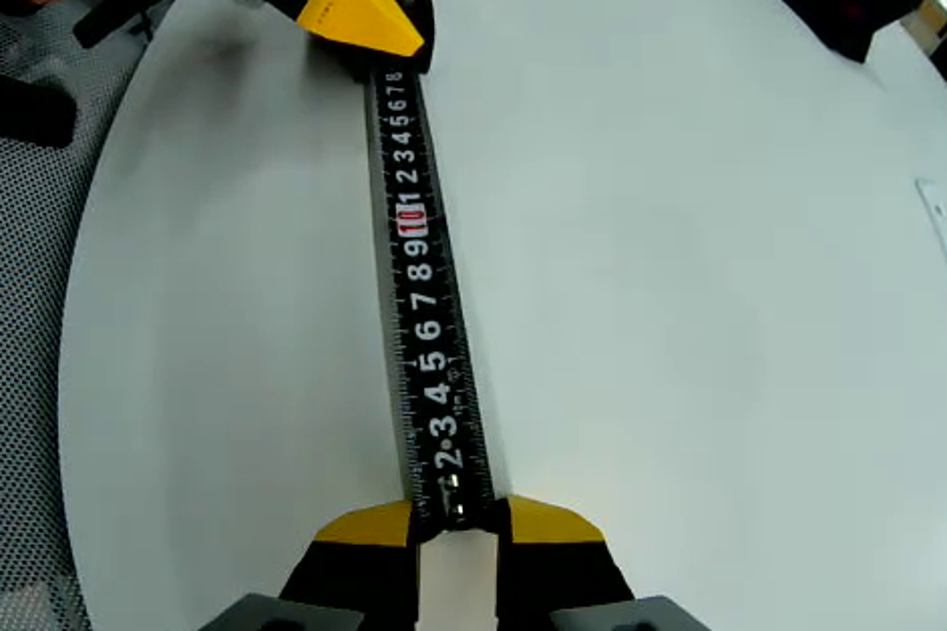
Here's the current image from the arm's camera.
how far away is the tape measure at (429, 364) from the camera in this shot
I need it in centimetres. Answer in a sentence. Along the camera's viewing axis, the tape measure at (429, 364) is 12.1 cm out.
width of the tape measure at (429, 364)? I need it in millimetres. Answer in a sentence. The physical width of the tape measure at (429, 364) comes out to 23 mm.
